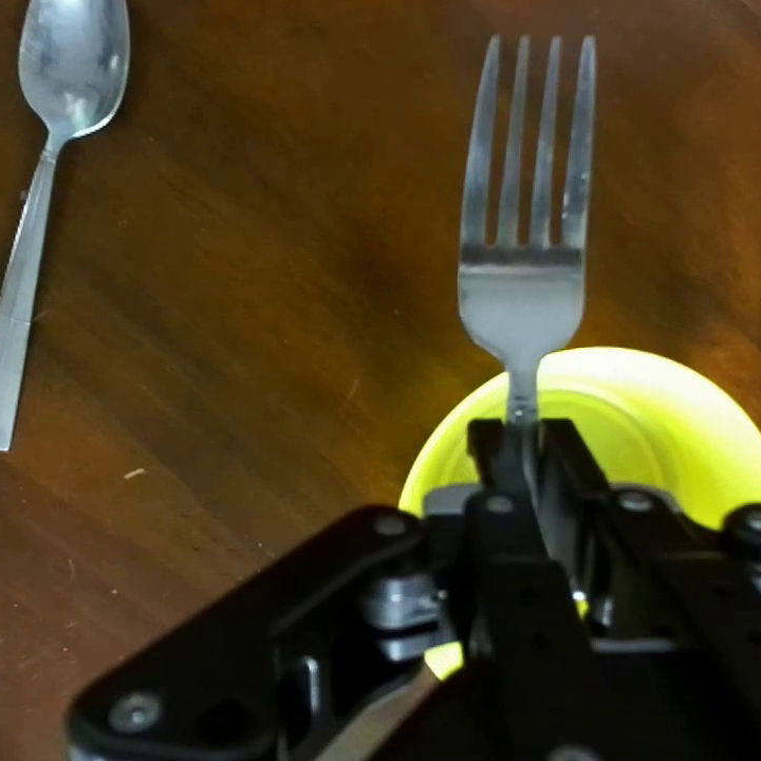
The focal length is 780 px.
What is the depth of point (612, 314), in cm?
27.1
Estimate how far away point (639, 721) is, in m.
0.082
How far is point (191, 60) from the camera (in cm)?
25.2
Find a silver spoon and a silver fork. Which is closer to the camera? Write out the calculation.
Silver spoon: at (35, 228), depth: about 25.1 cm
Silver fork: at (521, 297), depth: about 16.9 cm
Depths: 16.9 < 25.1
Closer to the camera: silver fork
